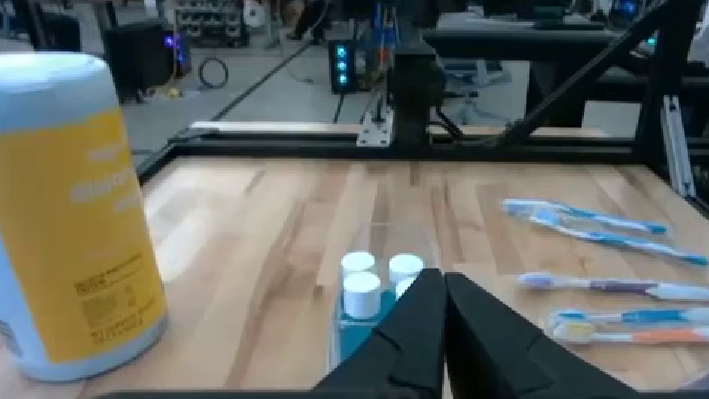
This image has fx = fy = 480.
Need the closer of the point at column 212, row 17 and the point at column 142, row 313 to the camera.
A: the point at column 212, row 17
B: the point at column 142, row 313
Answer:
B
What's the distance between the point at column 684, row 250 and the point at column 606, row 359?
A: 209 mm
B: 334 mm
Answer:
A
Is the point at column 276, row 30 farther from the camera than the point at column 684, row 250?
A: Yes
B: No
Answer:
A
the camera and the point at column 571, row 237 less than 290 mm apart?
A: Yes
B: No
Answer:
B
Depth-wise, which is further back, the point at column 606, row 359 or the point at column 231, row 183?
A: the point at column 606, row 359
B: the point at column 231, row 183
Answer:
B
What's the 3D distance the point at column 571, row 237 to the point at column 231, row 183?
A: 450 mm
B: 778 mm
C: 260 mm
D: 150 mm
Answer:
A
